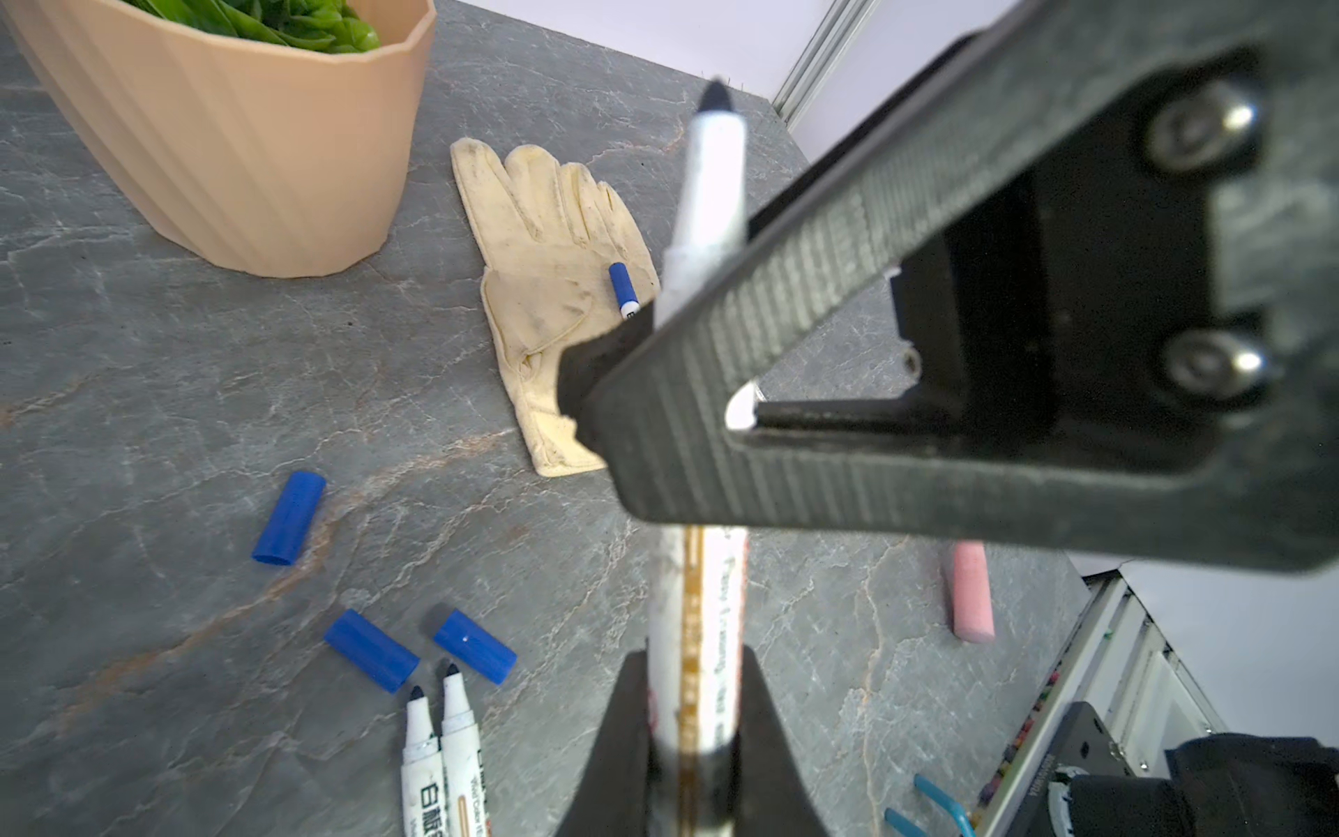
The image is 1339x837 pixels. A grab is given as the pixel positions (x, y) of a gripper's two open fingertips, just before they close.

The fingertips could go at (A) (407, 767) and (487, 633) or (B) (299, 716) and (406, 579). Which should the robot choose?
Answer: B

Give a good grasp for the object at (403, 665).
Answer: [[334, 700], [407, 610]]

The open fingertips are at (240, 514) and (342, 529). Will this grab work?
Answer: Yes

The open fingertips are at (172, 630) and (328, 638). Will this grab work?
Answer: No

